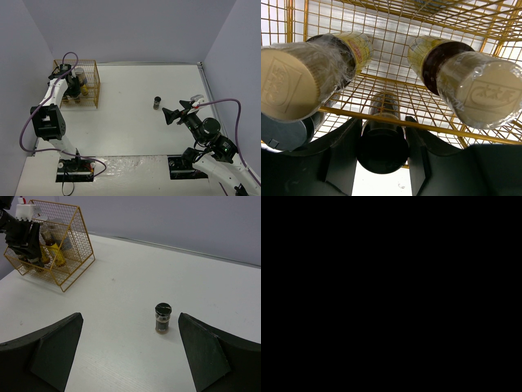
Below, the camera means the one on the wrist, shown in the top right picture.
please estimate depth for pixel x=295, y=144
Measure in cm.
11.7
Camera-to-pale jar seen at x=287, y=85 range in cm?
5.5
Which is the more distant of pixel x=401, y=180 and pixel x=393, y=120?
pixel x=401, y=180
